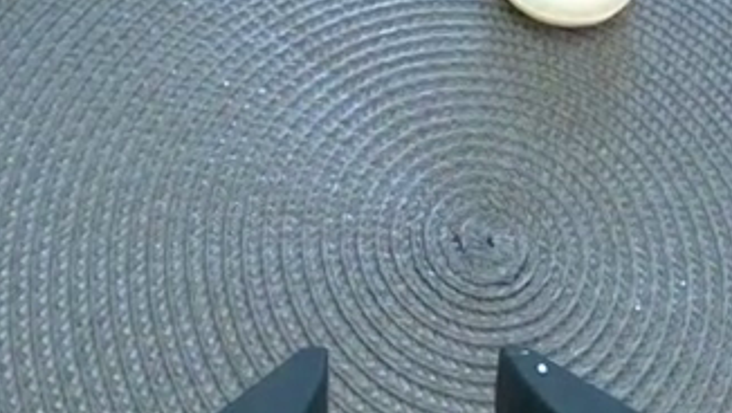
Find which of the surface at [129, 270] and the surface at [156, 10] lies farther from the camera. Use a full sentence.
Out of the surface at [129, 270] and the surface at [156, 10], the one further from the camera is the surface at [156, 10].
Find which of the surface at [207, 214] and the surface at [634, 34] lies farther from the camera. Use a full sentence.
Out of the surface at [207, 214] and the surface at [634, 34], the one further from the camera is the surface at [634, 34].
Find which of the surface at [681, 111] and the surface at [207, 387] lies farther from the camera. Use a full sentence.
Out of the surface at [681, 111] and the surface at [207, 387], the one further from the camera is the surface at [681, 111].
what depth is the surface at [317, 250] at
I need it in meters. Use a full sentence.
In this image, the depth of the surface at [317, 250] is roughly 0.209 metres.
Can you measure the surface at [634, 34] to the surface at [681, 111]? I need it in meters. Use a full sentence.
The surface at [634, 34] and the surface at [681, 111] are 0.032 metres apart.
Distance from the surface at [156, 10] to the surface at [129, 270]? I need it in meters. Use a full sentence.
The actual distance between the surface at [129, 270] and the surface at [156, 10] is close to 0.091 metres.
